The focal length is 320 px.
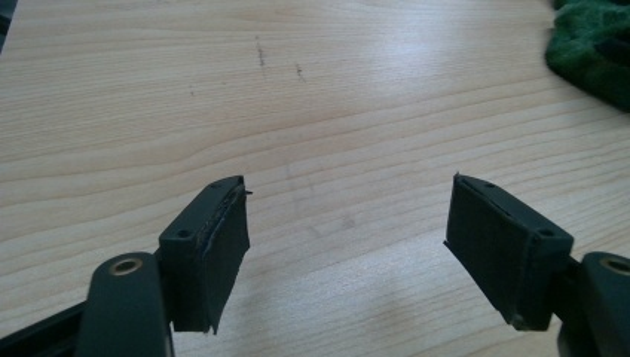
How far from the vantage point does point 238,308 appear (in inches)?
4.95

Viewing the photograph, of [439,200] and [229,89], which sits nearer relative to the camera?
[439,200]

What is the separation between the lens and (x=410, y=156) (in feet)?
0.55

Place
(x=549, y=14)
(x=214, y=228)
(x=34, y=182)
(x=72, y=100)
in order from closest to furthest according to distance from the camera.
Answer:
(x=214, y=228) < (x=34, y=182) < (x=72, y=100) < (x=549, y=14)

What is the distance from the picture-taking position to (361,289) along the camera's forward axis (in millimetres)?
132

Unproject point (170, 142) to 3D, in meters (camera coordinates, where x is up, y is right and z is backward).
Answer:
(0.019, -0.075, -0.165)

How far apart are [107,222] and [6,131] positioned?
0.269 feet

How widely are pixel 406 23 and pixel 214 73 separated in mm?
139

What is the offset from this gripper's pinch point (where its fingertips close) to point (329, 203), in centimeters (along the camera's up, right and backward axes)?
(-0.4, -0.3, -3.8)

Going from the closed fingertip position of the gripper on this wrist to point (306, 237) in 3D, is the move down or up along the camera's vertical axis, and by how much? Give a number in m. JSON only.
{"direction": "down", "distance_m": 0.018}

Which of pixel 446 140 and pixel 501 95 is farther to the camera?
pixel 501 95

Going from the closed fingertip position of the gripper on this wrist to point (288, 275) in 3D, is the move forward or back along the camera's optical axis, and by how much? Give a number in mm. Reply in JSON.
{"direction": "forward", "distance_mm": 20}

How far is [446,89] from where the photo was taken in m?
0.20

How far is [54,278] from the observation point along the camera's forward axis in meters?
0.13

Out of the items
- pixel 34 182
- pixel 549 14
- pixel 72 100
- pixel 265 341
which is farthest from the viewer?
pixel 549 14

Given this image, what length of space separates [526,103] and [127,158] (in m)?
0.23

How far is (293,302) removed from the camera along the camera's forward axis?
0.420 ft

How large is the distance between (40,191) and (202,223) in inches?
4.98

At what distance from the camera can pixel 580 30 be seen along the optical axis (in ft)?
0.69

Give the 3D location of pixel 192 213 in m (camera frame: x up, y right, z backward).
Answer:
(-0.008, -0.029, -0.077)

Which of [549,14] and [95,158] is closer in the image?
[95,158]

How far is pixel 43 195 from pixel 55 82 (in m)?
0.08

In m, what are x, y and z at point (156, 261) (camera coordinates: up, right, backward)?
(-0.017, -0.033, -0.067)

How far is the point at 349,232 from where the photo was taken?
144mm

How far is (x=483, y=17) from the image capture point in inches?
9.37

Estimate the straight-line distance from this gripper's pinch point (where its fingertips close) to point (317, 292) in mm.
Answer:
43

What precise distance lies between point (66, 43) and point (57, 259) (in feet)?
0.47
